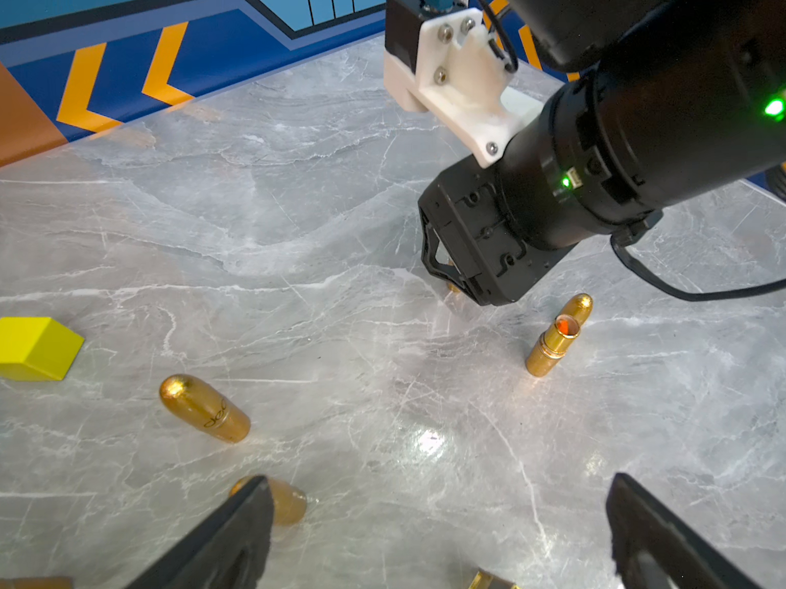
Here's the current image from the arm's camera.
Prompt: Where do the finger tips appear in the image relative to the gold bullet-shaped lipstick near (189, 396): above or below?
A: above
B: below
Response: B

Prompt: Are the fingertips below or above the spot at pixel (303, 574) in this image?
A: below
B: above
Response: B

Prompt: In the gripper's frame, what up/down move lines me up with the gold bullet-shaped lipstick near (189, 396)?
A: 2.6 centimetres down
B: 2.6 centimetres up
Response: A

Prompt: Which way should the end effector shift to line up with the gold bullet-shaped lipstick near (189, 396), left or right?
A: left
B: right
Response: A

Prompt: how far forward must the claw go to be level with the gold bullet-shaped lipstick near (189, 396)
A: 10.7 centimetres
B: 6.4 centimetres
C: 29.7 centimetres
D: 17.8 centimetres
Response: B

